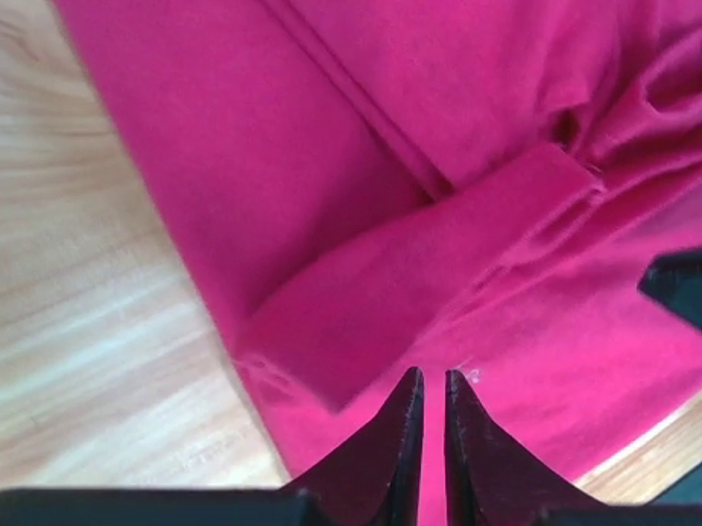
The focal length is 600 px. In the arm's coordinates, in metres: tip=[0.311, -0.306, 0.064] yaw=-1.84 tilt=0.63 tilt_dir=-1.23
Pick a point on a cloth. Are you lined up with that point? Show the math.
Cloth: pixel (395, 136)
Going straight down, the gripper lands at: (407, 360)
Gap right in the image ≈ 0.013 m, after correcting for the viewing angle (in raw pixels, the point is left of the landing spot)
Gap up in the image ≈ 0.051 m
Image right, in the arm's axes = (cos(yaw), sin(yaw)) = (cos(-1.84), sin(-1.84)) = (-0.266, -0.964)
Image up, in the arm's axes = (-sin(yaw), cos(yaw)) = (0.964, -0.266)
Move = gap right × image right + gap up × image up = 0.013 × (-0.266, -0.964) + 0.051 × (0.964, -0.266) = (0.046, -0.026) m
Goal = tip + move = (0.311, -0.306) + (0.046, -0.026) = (0.357, -0.332) m
Length of the move = √(0.046² + (-0.026)²) = 0.053 m
Lined up (within 0.02 m)? 0.053 ≥ 0.02, so no
